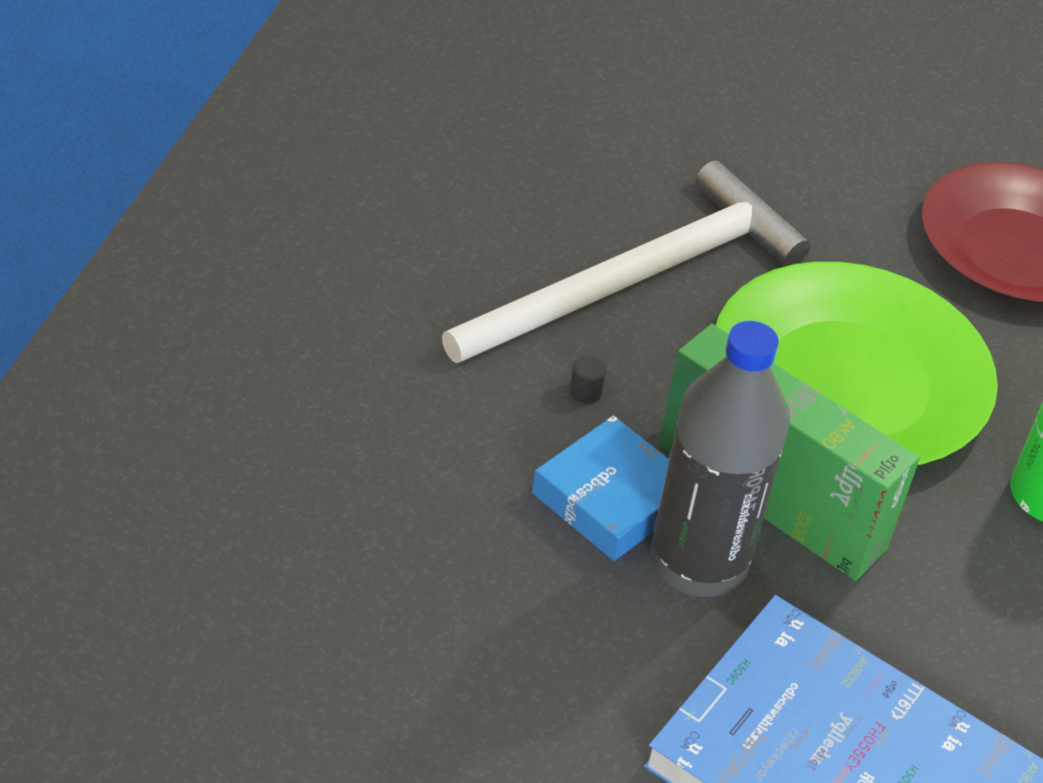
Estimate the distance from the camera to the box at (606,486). That's 4.2 ft.
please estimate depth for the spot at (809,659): Looks like 3.9 ft.
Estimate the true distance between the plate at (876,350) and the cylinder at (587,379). About 0.8 ft, straight-line.
